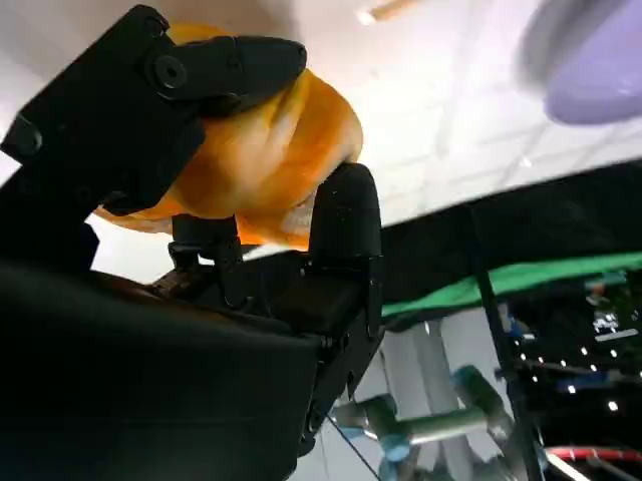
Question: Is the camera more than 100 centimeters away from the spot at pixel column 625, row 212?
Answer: No

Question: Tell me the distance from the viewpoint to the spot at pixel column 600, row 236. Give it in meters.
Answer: 0.631 meters

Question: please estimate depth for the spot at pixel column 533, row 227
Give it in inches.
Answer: 25.7 inches

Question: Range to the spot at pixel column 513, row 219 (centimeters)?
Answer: 65.8 centimeters

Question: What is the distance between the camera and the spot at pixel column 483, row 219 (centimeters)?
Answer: 66.7 centimeters

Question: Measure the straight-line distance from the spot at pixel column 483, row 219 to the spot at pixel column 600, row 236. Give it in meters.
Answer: 0.184 meters

